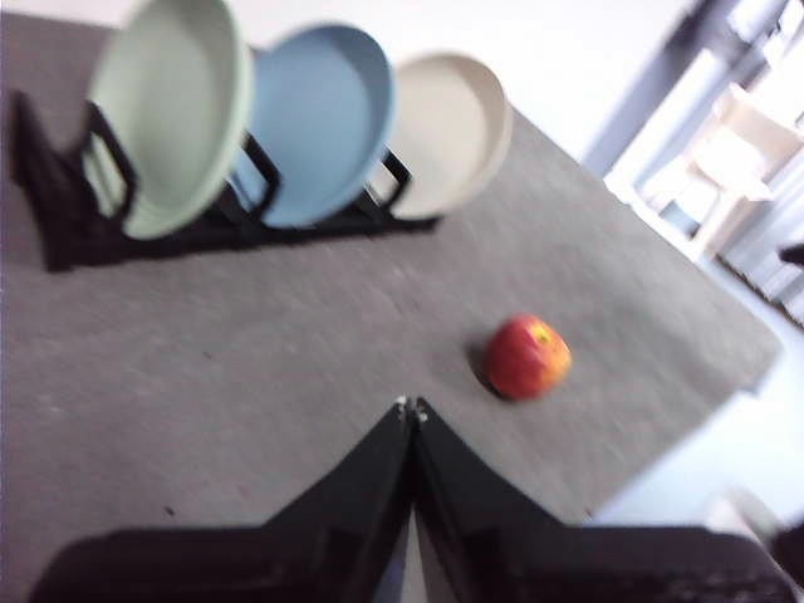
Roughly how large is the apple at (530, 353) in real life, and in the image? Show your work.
Real span ≈ 7.4 cm
Edges: (495, 388), (553, 331)
Span in pixels = √((553 − 495)² + (388 − 331)²) = 81 px
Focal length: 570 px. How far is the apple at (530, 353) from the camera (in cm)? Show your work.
Depth = focal length × real span / span in pixels = 570 × 7.4 / 81 = 52.1 cm
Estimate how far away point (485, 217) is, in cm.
76.0
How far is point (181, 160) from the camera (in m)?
0.457
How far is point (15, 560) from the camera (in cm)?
28.8
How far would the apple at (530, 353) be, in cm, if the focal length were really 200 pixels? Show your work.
Depth = focal length × real span / span in pixels = 200 × 7.4 / 81 = 18.3 cm
